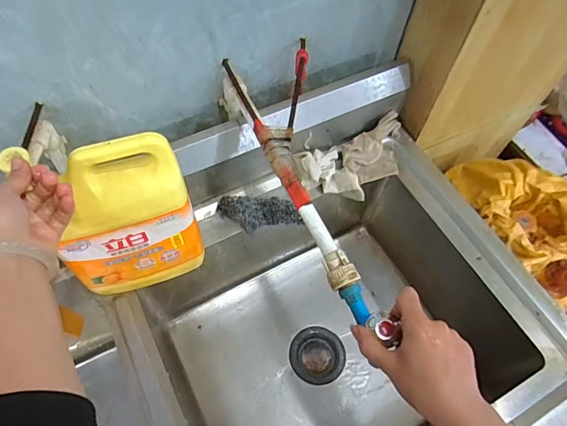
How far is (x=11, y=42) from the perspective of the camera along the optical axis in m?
0.471

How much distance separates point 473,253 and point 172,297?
562mm

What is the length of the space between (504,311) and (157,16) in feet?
2.250

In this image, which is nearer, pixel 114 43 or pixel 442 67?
pixel 114 43

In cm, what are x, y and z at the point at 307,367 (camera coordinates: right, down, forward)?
(5.2, 33.1, 89.2)

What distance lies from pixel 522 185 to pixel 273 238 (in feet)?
1.754

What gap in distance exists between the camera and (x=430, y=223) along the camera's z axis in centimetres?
77.3

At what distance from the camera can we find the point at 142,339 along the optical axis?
0.633 m

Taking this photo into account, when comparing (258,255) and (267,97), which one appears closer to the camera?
(267,97)

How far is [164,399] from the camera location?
58.9 centimetres

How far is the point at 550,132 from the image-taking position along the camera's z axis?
113.9 centimetres

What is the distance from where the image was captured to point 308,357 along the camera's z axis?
0.900m

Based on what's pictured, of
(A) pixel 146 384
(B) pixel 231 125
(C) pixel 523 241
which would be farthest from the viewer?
(C) pixel 523 241

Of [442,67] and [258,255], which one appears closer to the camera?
[442,67]

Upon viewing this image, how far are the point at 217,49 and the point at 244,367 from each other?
0.612 meters

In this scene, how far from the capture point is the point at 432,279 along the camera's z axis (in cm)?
83.7

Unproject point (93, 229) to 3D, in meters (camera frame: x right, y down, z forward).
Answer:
(-0.227, 0.019, 0.496)

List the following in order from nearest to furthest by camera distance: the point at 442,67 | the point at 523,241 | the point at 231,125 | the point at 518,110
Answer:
1. the point at 231,125
2. the point at 442,67
3. the point at 523,241
4. the point at 518,110

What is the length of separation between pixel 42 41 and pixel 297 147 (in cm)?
43.3

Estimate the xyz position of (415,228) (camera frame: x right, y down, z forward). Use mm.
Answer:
(264, 30, 827)

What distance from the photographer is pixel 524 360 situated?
0.669m

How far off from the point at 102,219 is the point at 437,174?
1.955 ft

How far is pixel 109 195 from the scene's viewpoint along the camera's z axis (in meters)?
0.489
